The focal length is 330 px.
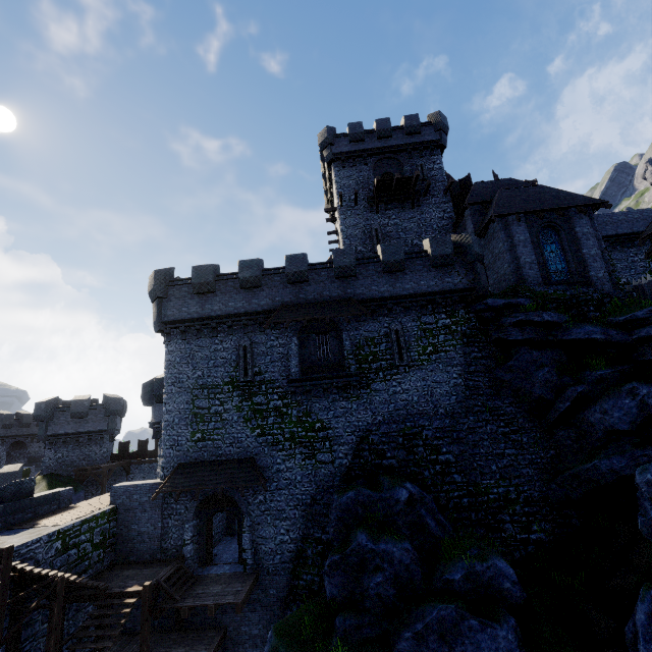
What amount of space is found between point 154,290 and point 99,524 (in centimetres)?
1302

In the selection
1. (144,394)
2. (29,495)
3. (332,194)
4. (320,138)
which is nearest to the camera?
(29,495)

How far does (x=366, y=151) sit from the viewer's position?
29375mm

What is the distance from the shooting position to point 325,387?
18.8 meters

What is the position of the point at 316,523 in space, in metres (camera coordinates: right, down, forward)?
(-0.51, 10.32, 17.06)

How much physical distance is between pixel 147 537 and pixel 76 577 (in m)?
4.82

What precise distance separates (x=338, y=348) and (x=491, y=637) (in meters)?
13.8

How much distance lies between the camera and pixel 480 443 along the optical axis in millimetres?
17438

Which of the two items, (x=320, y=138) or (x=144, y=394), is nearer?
(x=144, y=394)

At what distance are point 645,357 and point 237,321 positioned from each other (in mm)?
21319

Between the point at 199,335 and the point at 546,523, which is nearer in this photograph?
the point at 546,523

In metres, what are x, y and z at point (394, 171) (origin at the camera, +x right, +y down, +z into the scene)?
(6.18, -13.86, 29.28)

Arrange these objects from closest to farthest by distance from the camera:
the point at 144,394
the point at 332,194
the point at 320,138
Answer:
the point at 144,394
the point at 320,138
the point at 332,194

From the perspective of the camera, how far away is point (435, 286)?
65.3ft

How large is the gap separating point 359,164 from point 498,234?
14.6m

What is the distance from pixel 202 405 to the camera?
1942cm

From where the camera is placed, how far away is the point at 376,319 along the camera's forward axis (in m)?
19.9

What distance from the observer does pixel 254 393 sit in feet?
63.7

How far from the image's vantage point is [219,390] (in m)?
19.6

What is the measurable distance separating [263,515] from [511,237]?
72.7 ft

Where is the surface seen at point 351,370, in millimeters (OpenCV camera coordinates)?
(1525, 2602, 19141)

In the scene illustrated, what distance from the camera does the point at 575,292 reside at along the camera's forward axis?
19109 millimetres

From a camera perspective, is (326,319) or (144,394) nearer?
(326,319)
